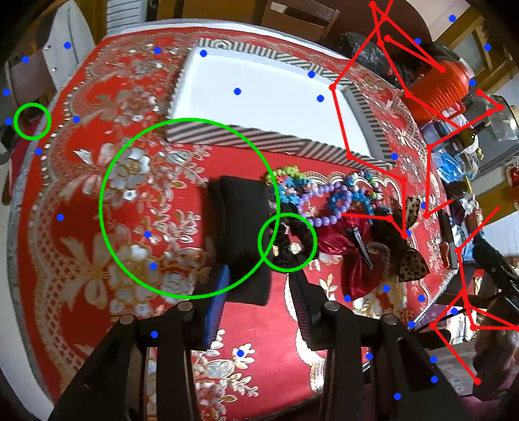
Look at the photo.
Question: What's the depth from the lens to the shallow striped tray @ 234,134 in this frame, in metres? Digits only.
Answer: 0.189

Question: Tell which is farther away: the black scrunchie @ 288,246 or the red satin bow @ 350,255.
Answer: red satin bow

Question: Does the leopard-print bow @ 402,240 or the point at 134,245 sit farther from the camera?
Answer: leopard-print bow @ 402,240

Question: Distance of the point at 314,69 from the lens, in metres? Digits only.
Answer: 0.306

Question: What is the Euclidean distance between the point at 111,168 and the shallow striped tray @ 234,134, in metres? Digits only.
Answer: 0.134

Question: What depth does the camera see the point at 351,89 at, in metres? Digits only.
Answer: 0.334

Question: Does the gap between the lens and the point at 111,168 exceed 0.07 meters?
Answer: Yep

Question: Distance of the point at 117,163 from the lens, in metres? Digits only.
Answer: 0.163

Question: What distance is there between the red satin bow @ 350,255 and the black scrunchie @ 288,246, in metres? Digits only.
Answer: 0.096

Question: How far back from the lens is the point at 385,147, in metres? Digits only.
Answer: 0.280

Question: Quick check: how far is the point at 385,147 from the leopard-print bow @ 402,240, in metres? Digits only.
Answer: 0.160

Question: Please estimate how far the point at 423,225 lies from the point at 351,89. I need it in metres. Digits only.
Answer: 0.329

